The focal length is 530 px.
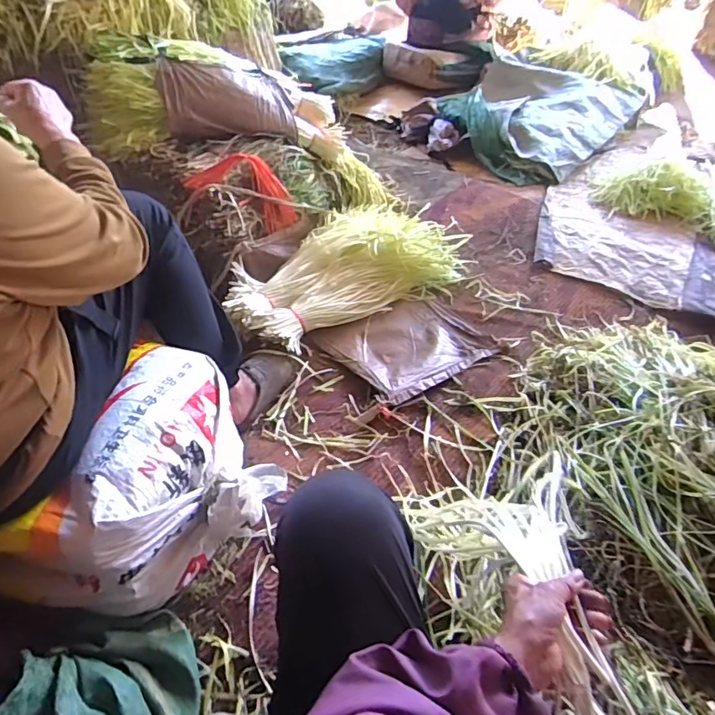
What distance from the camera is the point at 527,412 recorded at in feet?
3.60

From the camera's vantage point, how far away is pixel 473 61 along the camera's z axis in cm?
241.2

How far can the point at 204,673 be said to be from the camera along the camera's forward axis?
748mm

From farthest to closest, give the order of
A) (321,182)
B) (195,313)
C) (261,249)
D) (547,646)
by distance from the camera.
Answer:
(321,182)
(261,249)
(195,313)
(547,646)

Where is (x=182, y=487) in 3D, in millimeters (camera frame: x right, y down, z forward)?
(-250, 187, 755)

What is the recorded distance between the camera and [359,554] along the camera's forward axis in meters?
0.44

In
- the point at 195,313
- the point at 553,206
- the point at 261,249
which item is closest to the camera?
the point at 195,313

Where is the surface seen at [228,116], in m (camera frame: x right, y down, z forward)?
(-0.328, -0.614, 1.344)

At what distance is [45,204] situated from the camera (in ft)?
1.63

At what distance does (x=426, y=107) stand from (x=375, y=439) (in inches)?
64.72

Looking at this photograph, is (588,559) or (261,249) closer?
(588,559)

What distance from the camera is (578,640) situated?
0.45 metres

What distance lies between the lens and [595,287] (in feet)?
4.67

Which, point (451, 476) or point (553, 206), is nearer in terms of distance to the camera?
point (451, 476)

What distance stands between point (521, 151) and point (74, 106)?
1458 mm

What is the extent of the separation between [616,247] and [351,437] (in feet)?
3.42

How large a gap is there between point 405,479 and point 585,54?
2.24m

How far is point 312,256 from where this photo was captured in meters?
1.32

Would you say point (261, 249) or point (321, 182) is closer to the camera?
point (261, 249)

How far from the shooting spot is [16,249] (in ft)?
1.58

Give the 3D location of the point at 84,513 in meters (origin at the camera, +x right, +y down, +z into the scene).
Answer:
(-0.339, 0.194, 0.655)

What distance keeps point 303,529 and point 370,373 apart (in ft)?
2.37

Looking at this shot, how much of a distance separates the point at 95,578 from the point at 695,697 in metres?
0.81
